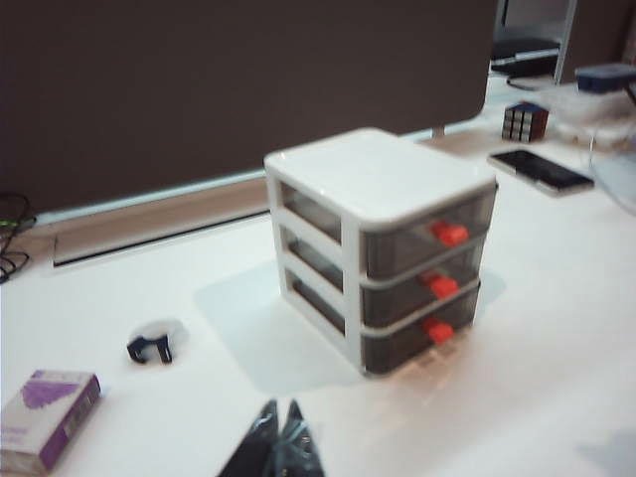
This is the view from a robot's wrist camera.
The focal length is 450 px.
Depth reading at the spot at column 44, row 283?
53.4 centimeters.
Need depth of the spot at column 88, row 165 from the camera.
63.6 centimeters.
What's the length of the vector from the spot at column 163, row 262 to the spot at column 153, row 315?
10.4 centimeters.
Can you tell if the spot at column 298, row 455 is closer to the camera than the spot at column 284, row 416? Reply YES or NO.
YES.
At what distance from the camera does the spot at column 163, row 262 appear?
56.0 centimeters.
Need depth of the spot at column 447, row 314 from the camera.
39.7 centimeters.
